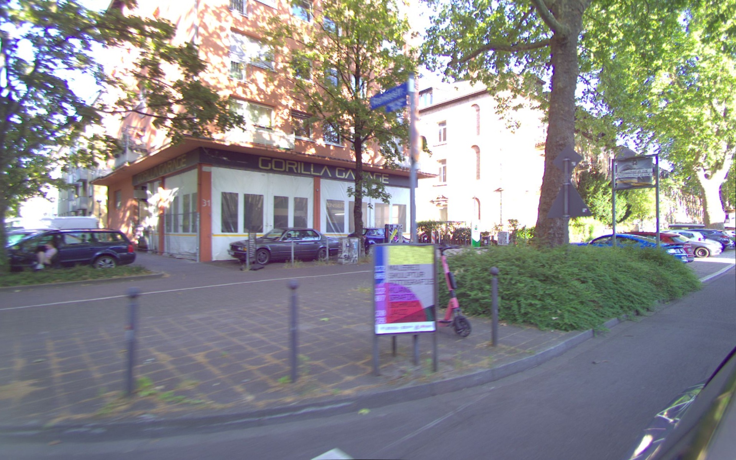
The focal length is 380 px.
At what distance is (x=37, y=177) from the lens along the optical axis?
28.9 m

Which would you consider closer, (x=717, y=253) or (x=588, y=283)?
(x=588, y=283)

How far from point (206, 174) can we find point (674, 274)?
1569 cm

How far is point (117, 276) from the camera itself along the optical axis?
416 inches

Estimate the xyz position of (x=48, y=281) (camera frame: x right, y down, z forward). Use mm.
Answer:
(-8078, 1382, 9753)

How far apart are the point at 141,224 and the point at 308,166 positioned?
34.5ft

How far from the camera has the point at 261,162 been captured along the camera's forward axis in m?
17.0

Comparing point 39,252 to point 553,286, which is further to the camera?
point 39,252

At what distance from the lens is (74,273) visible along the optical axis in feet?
33.6

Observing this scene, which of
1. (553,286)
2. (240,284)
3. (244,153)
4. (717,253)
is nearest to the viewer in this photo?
(553,286)

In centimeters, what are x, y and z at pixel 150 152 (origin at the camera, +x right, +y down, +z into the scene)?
(-964, -318, 1723)

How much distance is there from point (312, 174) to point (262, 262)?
597cm

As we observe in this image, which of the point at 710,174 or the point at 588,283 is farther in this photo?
the point at 710,174

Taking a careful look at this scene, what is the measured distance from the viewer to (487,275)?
6.91 m

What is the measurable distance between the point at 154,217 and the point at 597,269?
831 inches

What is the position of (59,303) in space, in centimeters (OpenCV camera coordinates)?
(-592, 147, 744)

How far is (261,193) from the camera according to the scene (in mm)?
17202

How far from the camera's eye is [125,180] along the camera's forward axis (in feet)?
80.6

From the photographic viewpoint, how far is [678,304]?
7.73m

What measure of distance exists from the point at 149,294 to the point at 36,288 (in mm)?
3548

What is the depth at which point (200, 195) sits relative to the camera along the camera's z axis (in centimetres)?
1548

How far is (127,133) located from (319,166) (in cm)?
1063

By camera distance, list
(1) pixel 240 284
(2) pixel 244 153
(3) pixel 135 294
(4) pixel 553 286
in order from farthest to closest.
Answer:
(2) pixel 244 153
(1) pixel 240 284
(3) pixel 135 294
(4) pixel 553 286
